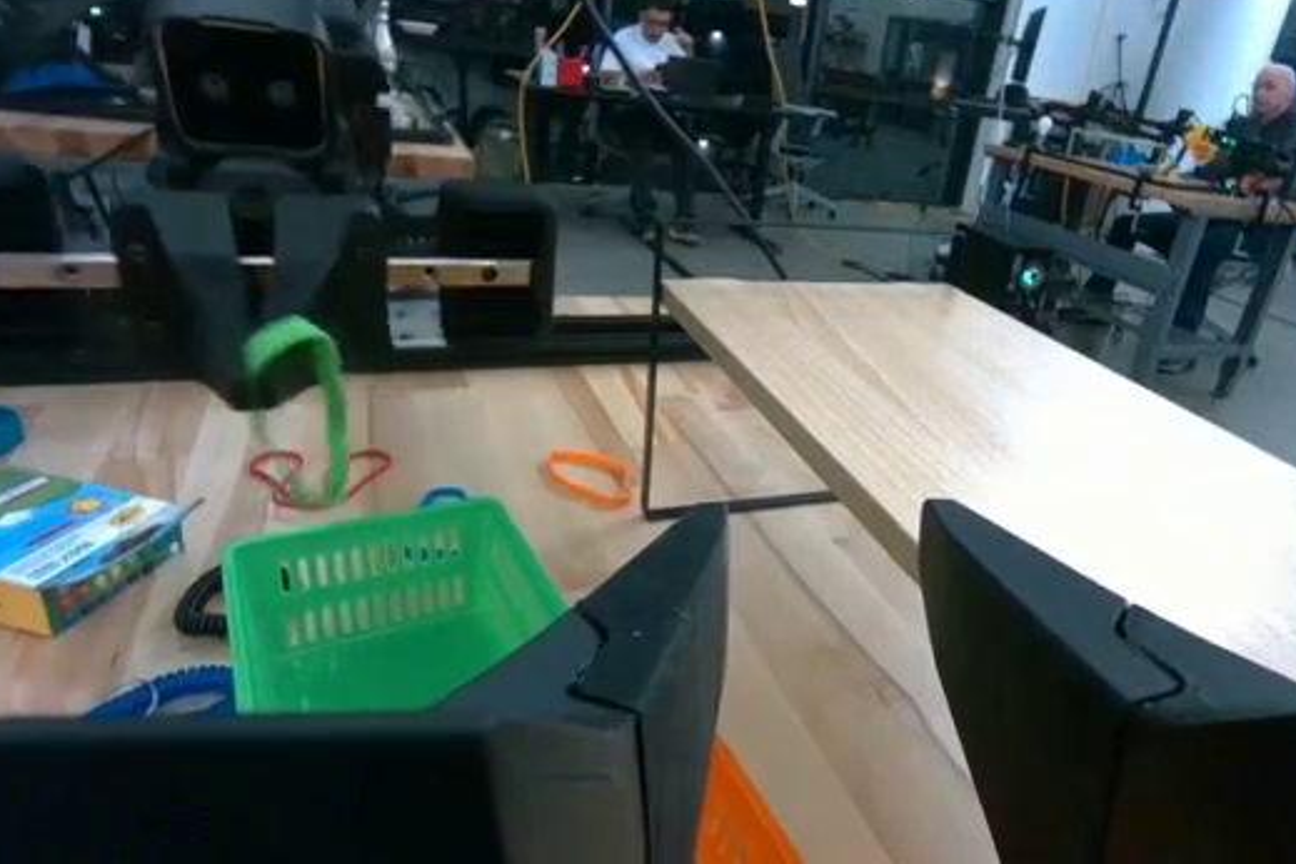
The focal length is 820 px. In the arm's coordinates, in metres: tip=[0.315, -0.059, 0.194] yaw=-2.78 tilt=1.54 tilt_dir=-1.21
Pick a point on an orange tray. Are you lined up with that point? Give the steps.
Orange tray: at (737, 802)
Spot straight below the gripper: below the image
Offset right in the image ≈ -0.004 m
Offset up in the image ≈ 0.097 m
Image right, in the arm's axes = (cos(yaw), sin(yaw)) = (cos(-2.78), sin(-2.78)) = (-0.935, -0.354)
Image up, in the arm's axes = (-sin(yaw), cos(yaw)) = (0.354, -0.935)
Move = offset right × image right + offset up × image up = -0.004 × (-0.935, -0.354) + 0.097 × (0.354, -0.935) = (0.038, -0.089) m
Target = tip + move = (0.315, -0.059) + (0.038, -0.089) = (0.353, -0.148) m
Distance to move = √(0.038² + (-0.089)²) = 0.097 m
Lined up (within 0.02 m)? 0.097 ≥ 0.02, so no
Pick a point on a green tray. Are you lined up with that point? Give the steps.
Green tray: at (405, 610)
Spot straight below the gripper: below the image
Offset right in the image ≈ -0.155 m
Offset up in the image ≈ 0.209 m
Image right, in the arm's axes = (cos(yaw), sin(yaw)) = (cos(-2.78), sin(-2.78)) = (-0.935, -0.354)
Image up, in the arm's axes = (-sin(yaw), cos(yaw)) = (0.354, -0.935)
Move = offset right × image right + offset up × image up = -0.155 × (-0.935, -0.354) + 0.209 × (0.354, -0.935) = (0.219, -0.141) m
Target = tip + move = (0.315, -0.059) + (0.219, -0.141) = (0.534, -0.200) m
Distance to move = √(0.219² + (-0.141)²) = 0.260 m
Lined up (within 0.02 m)? 0.260 ≥ 0.02, so no
